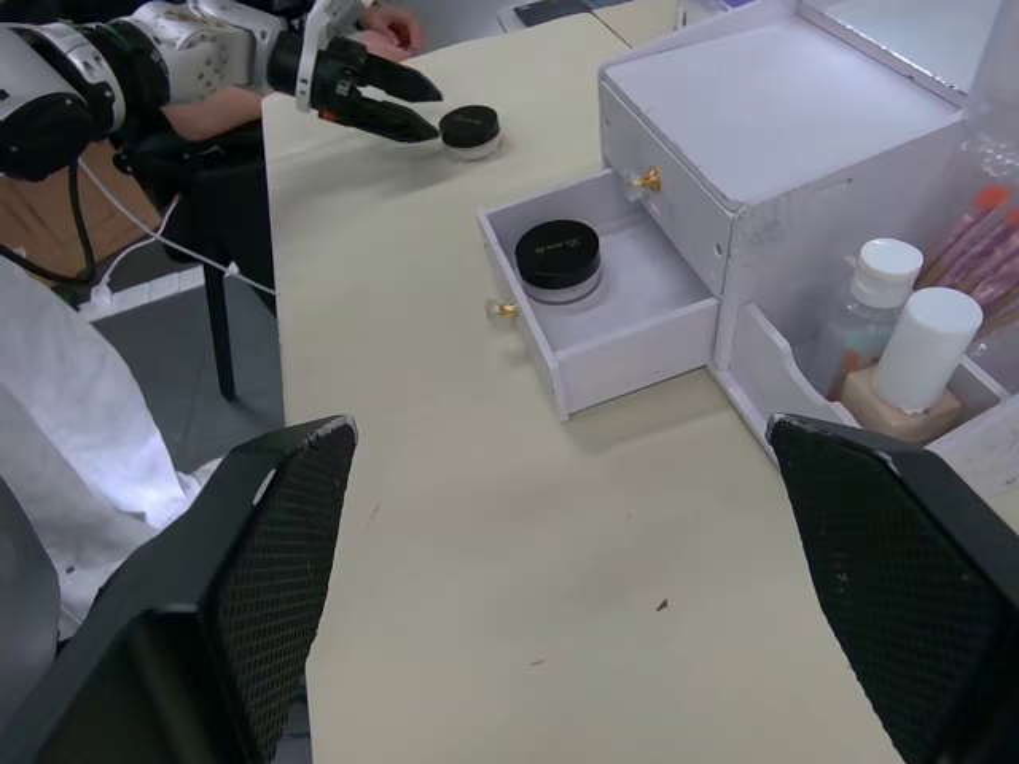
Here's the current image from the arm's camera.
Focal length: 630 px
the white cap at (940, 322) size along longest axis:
0.048 meters
